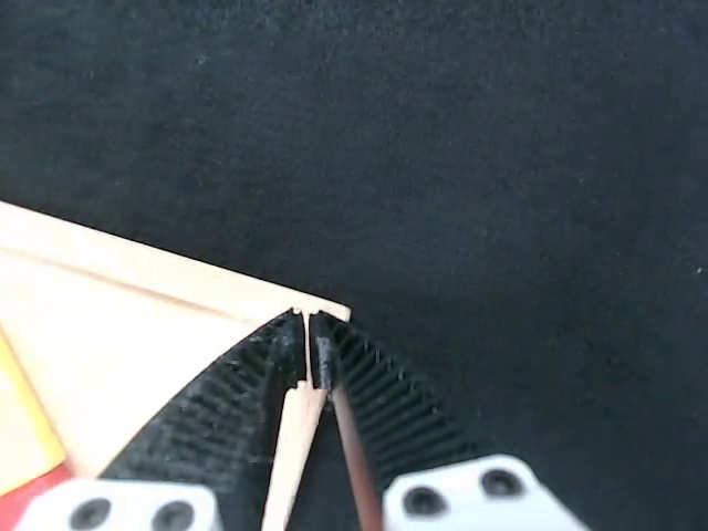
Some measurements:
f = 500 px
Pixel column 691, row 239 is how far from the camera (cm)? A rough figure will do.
16 cm
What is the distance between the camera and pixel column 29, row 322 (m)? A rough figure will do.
0.14 m
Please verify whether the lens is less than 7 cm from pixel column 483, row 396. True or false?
false
